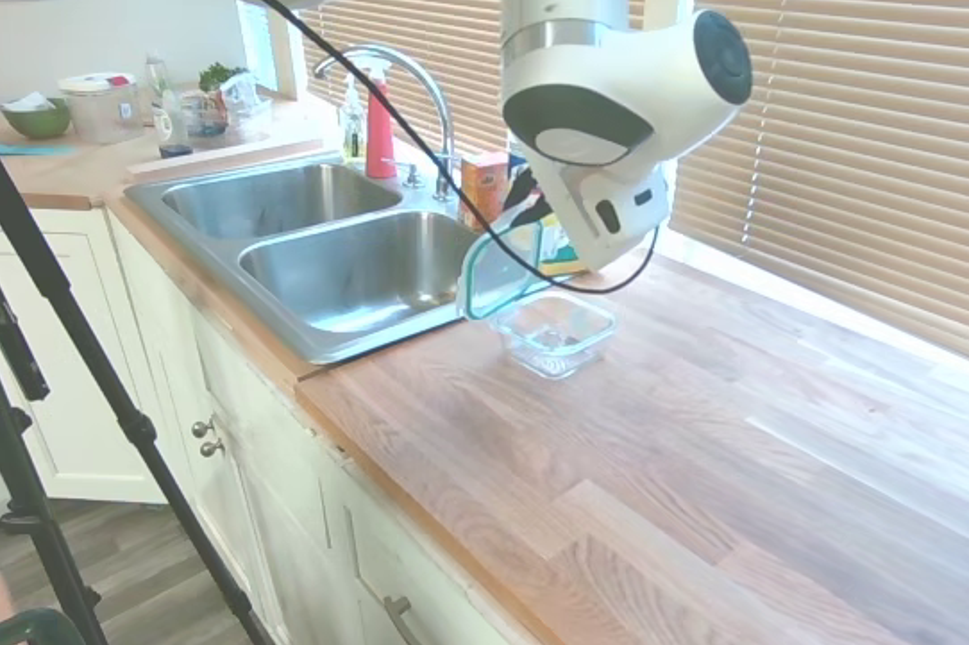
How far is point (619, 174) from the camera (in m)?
0.591
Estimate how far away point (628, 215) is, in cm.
61.9
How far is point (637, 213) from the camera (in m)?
0.624
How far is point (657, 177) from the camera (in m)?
0.634
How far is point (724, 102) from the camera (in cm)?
49.1
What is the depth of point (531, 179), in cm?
72.1
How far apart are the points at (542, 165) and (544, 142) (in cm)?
17.5
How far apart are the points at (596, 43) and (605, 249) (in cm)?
21.8
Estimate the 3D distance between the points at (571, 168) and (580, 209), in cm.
6.5
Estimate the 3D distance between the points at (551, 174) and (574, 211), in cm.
4.2
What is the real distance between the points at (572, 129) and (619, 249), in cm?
18.2
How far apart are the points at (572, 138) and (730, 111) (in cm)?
11.3
